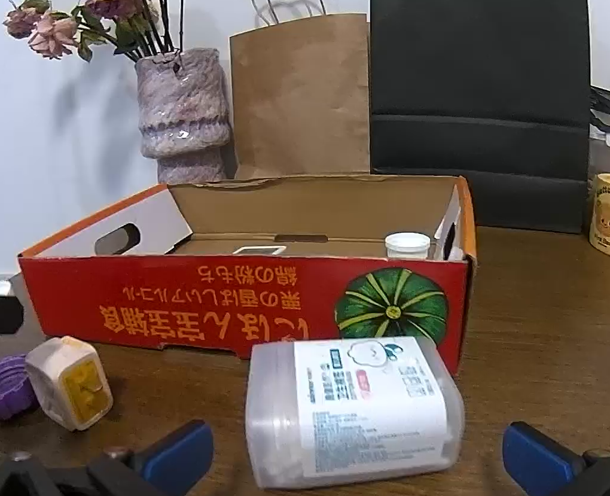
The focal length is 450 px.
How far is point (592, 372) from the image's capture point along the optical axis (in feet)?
0.71

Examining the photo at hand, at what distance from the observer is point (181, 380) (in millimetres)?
251

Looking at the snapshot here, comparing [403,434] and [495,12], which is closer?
[403,434]

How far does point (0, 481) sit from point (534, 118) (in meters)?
0.52

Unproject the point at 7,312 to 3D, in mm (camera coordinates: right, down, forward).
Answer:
(-131, 22, 161)

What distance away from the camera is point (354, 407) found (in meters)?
0.15

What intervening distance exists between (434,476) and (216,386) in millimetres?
134

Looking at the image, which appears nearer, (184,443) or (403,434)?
(184,443)

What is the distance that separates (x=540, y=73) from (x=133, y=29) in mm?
525

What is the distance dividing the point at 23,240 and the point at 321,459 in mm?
1088

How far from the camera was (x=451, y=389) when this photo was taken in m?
0.16

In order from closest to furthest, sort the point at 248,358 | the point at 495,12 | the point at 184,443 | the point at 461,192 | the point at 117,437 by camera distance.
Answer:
1. the point at 184,443
2. the point at 117,437
3. the point at 248,358
4. the point at 461,192
5. the point at 495,12

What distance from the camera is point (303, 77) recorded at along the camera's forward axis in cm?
56.0

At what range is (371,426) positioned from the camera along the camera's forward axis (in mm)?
150

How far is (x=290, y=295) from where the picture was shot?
9.35 inches

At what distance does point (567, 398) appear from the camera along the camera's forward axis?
0.20 meters

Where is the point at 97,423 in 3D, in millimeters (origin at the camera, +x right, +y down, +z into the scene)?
(-121, 93, 218)

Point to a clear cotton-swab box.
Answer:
(353, 420)
